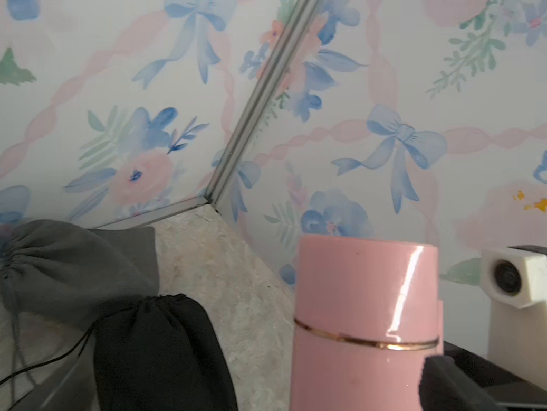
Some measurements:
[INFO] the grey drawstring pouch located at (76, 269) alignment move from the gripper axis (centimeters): left 23 / down 22
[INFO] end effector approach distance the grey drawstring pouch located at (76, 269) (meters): 0.29
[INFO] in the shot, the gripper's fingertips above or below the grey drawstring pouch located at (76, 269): below
